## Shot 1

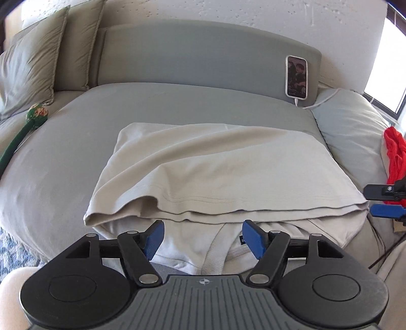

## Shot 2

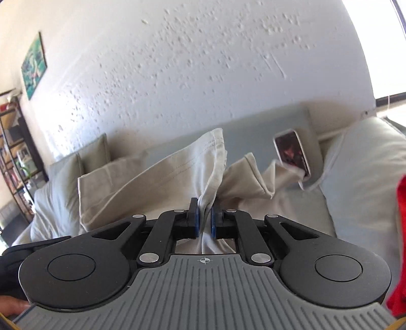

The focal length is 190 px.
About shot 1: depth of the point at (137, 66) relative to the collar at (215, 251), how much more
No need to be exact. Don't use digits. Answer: forty centimetres
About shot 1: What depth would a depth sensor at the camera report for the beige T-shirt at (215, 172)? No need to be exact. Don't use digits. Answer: twenty-six centimetres
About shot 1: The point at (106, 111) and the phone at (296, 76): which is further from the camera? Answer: the phone at (296, 76)
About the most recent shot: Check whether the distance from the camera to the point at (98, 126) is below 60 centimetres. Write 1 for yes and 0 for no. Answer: 0
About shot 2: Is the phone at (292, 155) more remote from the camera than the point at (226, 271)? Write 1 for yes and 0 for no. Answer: 1
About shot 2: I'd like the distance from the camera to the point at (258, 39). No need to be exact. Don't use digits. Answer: fifty-six centimetres
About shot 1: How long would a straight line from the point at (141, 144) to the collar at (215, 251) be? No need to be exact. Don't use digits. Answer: nineteen centimetres
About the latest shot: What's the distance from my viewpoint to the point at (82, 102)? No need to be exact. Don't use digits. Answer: eighty-eight centimetres
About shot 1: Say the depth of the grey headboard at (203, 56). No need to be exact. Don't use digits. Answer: fifty-four centimetres
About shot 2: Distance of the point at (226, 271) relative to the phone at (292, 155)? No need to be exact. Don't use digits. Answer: fifty-six centimetres
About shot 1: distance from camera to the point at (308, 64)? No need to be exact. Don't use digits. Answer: fifty centimetres
